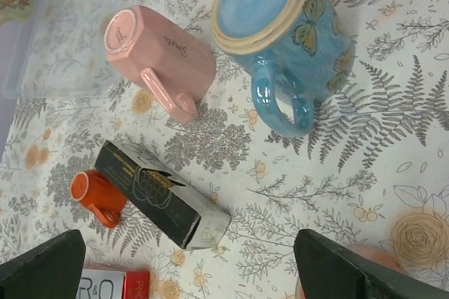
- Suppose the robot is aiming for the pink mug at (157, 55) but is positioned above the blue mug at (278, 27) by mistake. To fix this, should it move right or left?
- left
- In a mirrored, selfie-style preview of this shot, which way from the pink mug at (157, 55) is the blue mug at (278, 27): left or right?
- left
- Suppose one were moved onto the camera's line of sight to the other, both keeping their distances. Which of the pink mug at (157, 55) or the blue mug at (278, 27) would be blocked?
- the pink mug
